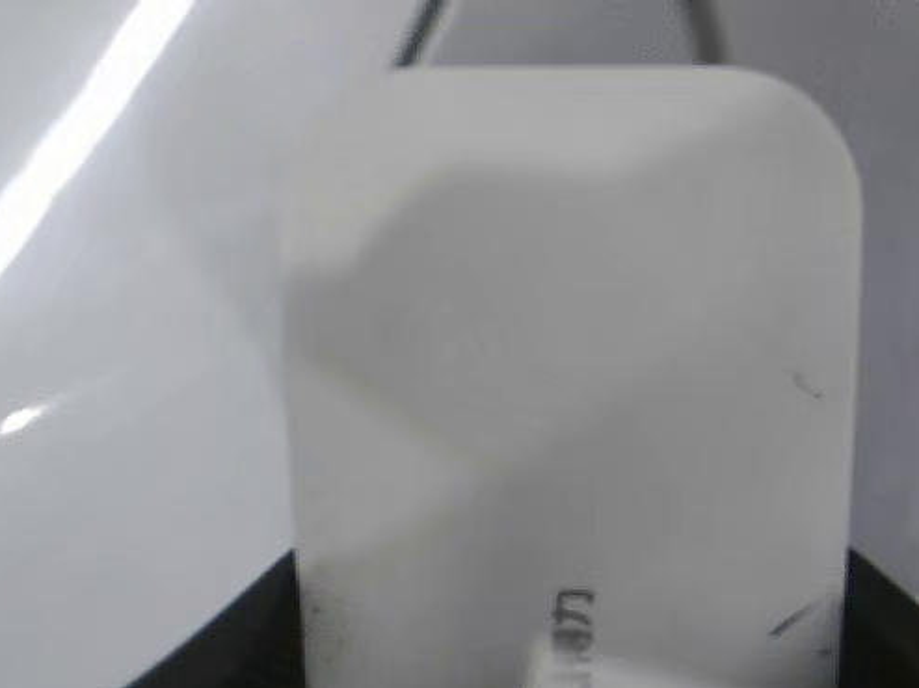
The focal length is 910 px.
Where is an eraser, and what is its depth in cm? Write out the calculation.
Pixel: (573, 372)
Edges: (294, 479), (851, 479)
Apparent size = 851 - 294 = 557 px
True size ≈ 5.9 cm
Distance = focal length × true size / apparent size = 910 × 5.9 / 557 = 9.6 cm
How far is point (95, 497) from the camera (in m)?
0.157
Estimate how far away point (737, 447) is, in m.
0.096
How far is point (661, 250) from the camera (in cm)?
9.2
